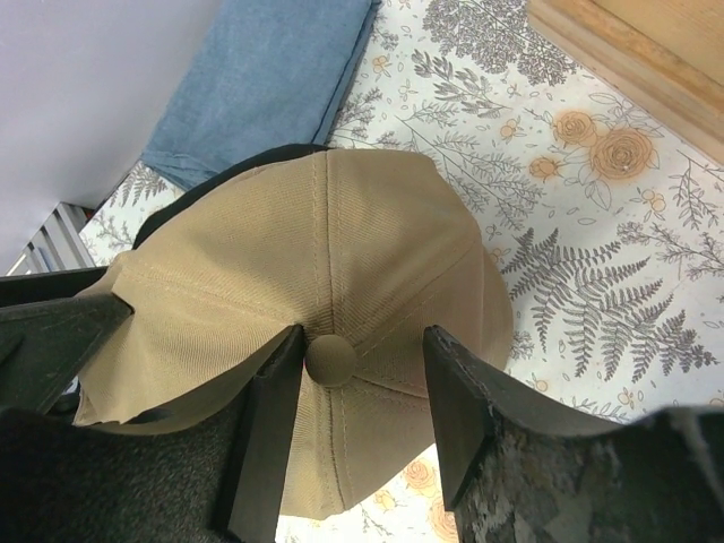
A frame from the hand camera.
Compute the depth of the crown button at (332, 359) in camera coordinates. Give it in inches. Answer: Depth: 5.7 in.
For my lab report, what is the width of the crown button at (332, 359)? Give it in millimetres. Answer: I'd say 17 mm.
